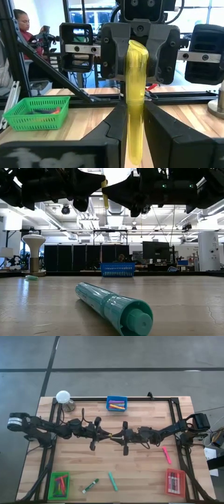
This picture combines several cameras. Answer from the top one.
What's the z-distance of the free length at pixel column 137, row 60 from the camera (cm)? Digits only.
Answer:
9.6
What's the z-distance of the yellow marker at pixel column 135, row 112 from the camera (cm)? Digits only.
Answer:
10.2
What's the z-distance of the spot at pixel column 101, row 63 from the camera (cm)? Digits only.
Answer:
15.9
